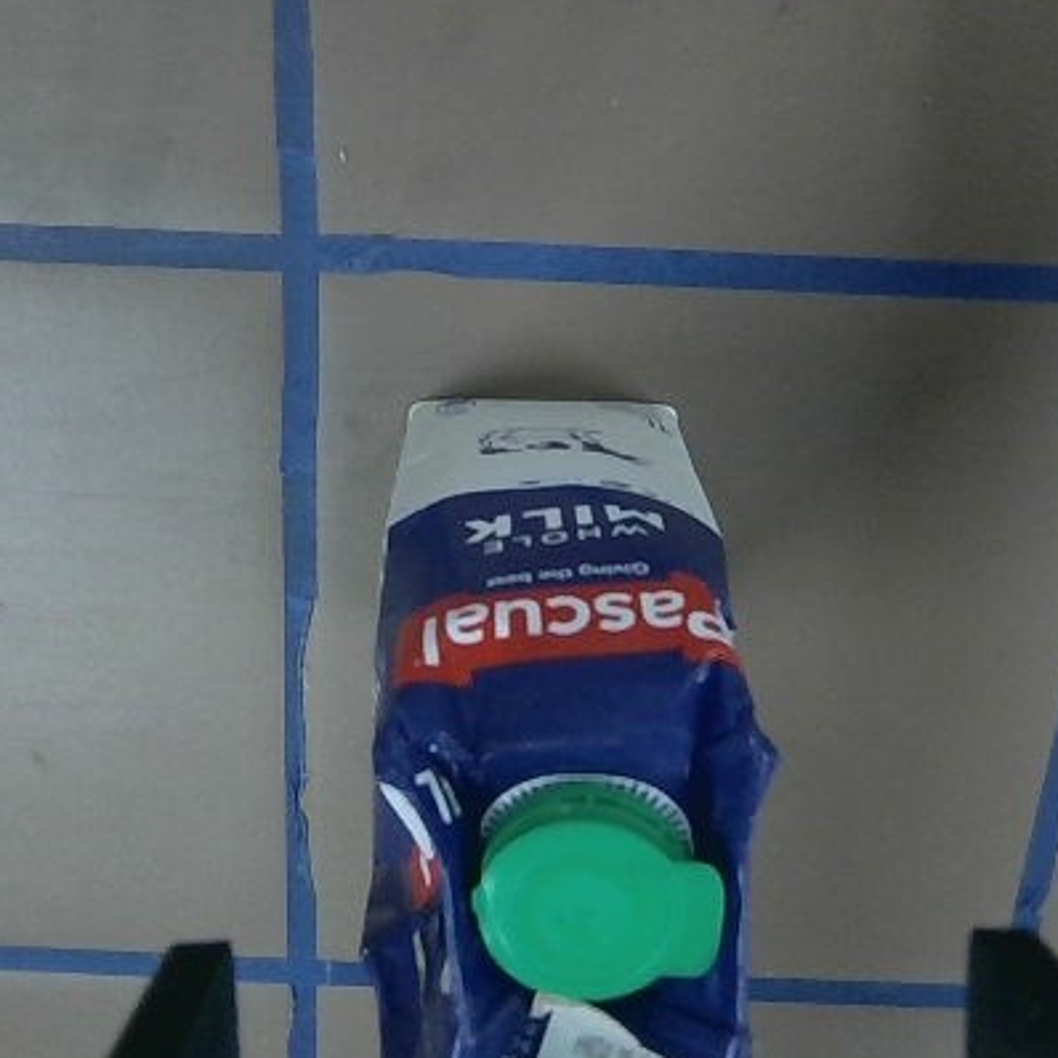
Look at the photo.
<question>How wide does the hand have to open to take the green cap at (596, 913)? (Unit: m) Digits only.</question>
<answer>0.035</answer>
